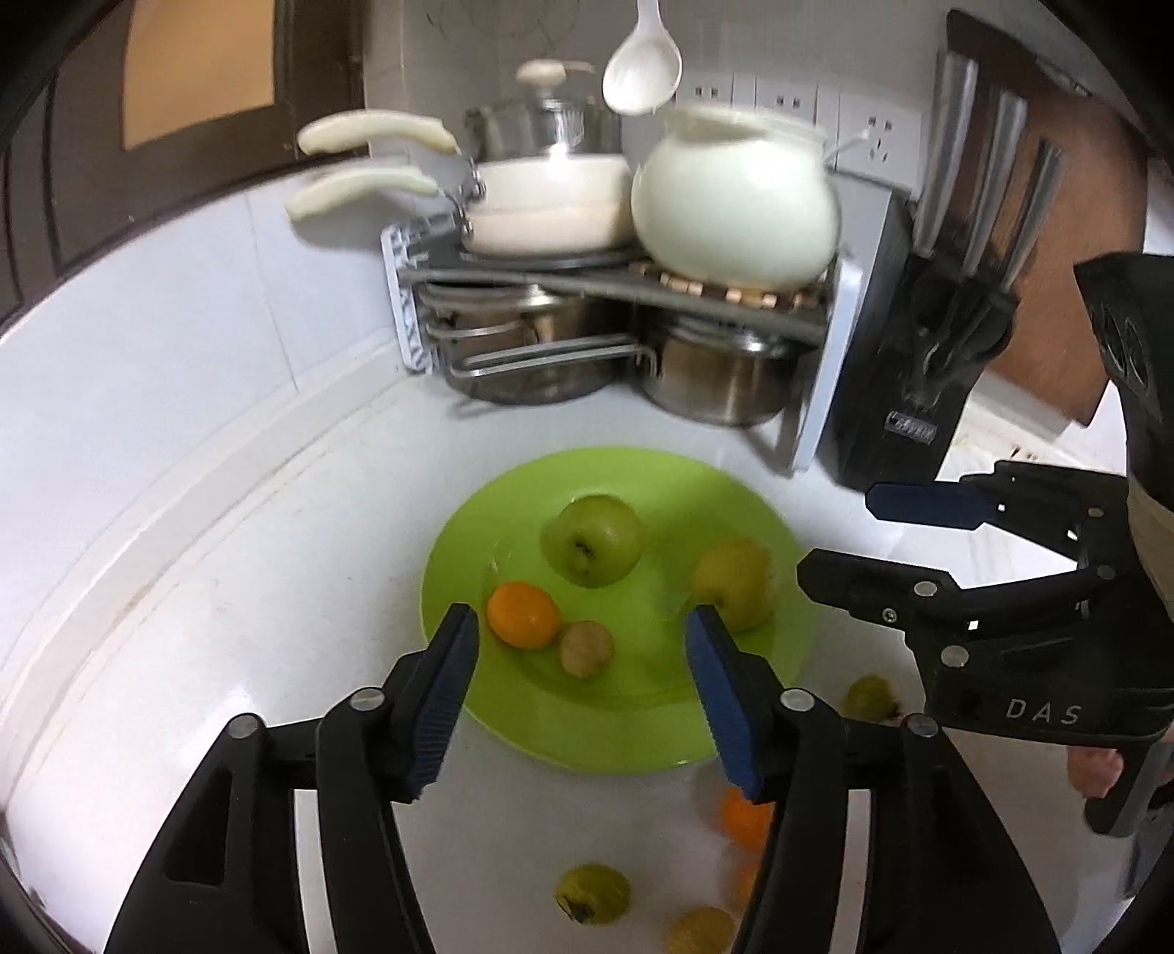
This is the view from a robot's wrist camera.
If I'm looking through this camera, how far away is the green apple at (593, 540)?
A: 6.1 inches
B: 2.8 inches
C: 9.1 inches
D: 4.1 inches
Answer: C
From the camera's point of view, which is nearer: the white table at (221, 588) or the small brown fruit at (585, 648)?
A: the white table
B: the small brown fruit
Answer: B
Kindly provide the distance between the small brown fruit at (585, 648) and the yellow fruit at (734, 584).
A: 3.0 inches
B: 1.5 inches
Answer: A
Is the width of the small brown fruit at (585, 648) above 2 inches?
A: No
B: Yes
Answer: A
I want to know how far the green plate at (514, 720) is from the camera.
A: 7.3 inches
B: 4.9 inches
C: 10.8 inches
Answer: A
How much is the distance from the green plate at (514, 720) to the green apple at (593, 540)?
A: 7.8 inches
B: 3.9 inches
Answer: B
